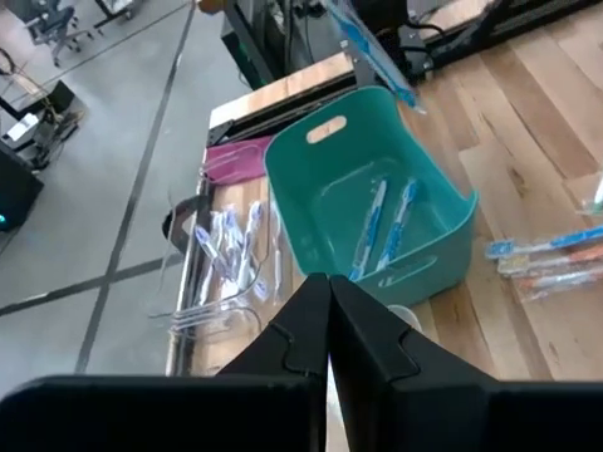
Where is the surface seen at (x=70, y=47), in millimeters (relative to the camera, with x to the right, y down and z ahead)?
(-2944, -2284, 5081)

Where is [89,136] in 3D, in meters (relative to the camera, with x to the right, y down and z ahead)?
(-1.888, -0.799, 3.559)

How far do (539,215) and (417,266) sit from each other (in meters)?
0.19

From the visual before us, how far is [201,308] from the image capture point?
556mm

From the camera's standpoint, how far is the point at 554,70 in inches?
23.43

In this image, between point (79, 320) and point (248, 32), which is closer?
point (248, 32)

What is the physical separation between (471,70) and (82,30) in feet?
19.20

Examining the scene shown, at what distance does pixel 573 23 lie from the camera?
637mm

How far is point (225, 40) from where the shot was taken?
2199mm

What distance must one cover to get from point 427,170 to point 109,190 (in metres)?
2.77

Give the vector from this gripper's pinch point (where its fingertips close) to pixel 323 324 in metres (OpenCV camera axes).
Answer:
(-0.003, -0.002, -0.034)

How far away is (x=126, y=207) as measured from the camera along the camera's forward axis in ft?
8.50

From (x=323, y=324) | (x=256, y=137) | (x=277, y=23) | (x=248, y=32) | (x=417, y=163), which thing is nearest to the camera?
(x=323, y=324)

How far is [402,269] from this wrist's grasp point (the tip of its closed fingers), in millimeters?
293

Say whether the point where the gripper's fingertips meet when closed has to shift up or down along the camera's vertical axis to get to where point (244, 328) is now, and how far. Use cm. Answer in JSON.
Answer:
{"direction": "down", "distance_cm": 11.8}

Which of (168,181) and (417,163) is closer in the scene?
(417,163)

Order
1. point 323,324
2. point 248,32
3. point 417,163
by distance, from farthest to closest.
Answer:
1. point 248,32
2. point 417,163
3. point 323,324

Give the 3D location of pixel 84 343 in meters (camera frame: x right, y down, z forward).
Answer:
(-1.083, 0.587, 1.982)

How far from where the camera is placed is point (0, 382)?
206.7 centimetres

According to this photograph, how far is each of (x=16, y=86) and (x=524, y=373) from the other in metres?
5.28

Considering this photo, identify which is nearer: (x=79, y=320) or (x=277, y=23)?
(x=79, y=320)

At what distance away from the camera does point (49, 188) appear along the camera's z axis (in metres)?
3.27

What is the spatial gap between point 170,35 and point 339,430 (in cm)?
458.6

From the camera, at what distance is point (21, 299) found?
2450mm

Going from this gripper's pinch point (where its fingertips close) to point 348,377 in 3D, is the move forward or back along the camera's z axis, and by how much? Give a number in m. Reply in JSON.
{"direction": "back", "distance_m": 0.028}

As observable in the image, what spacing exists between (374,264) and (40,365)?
7.118 feet

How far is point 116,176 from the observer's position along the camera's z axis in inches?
114.03
